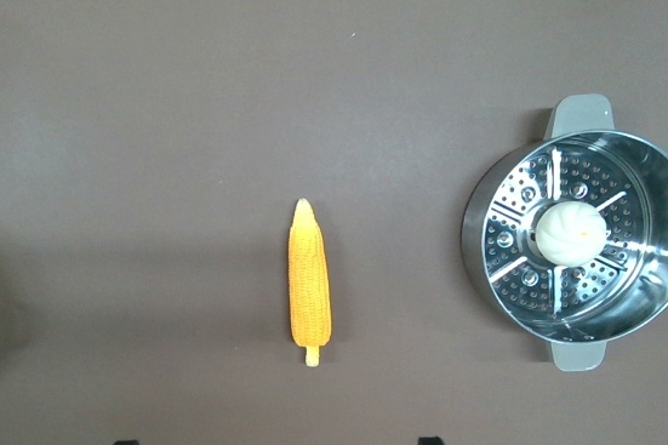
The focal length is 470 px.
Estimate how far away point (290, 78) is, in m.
0.55
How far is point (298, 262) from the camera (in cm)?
56.3
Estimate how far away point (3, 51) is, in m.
0.56
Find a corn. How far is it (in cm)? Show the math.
Position in the image: (307, 272)
Edge pixels: (304, 199), (313, 366)
Size in the image = √((313 - 304)² + (366 - 199)²) = 167 px
True size ≈ 21.0 cm
Distance from the camera = focal length · true size / size in the image = 470 · 21.0 / 167 = 59.1 cm
